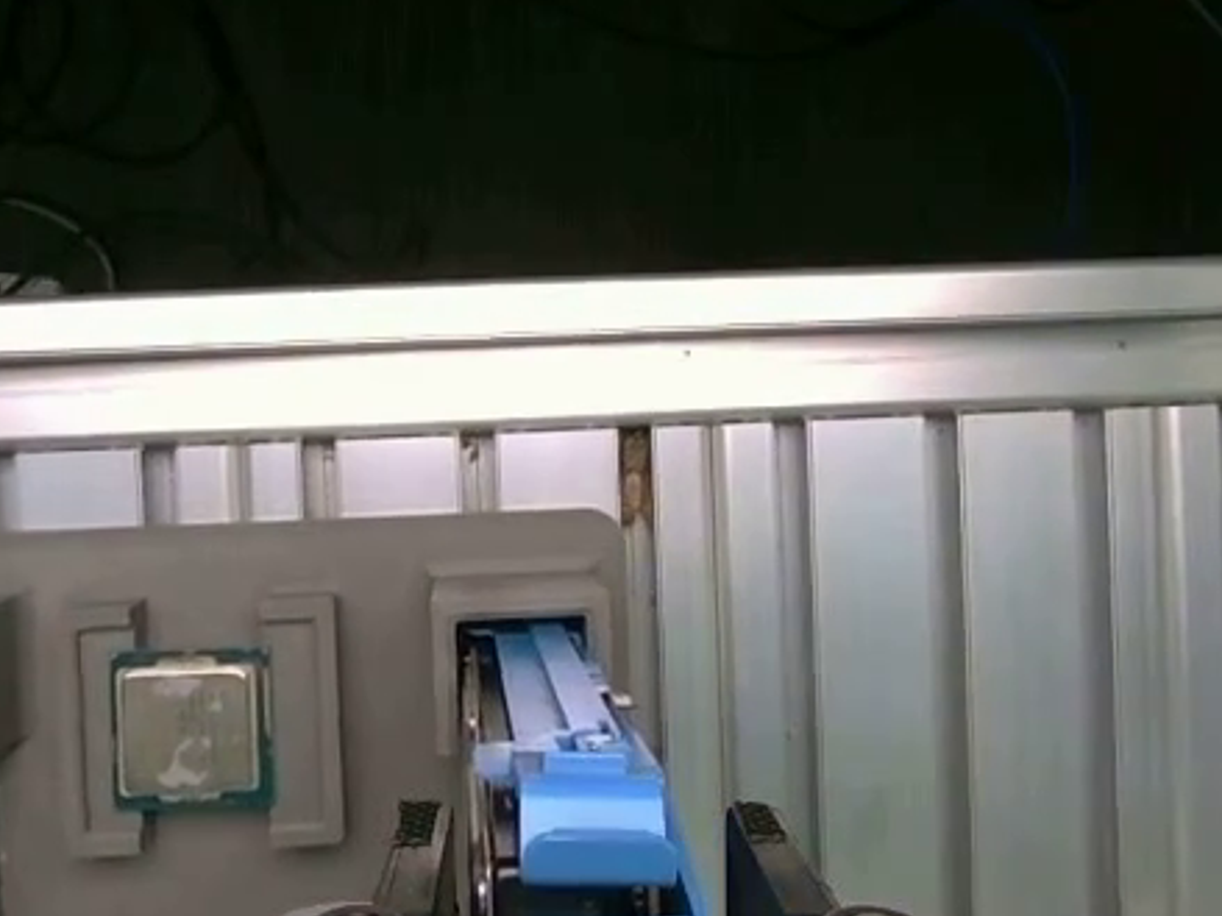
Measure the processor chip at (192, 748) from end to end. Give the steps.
Real span ≈ 3.6 cm
Edge pixels: (189, 653), (194, 807)
Span in the image = √((194 - 189)² + (807 - 653)²) = 154 px
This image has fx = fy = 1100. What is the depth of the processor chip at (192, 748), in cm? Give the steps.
Depth = focal length × real span / span in the image = 1100 × 3.6 / 154 = 25.7 cm
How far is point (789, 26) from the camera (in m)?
1.12
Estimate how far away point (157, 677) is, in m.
0.25
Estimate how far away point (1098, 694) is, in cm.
28.6
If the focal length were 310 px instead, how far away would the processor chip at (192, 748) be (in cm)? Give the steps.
Depth = focal length × real span / span in the image = 310 × 3.6 / 154 = 7.2 cm
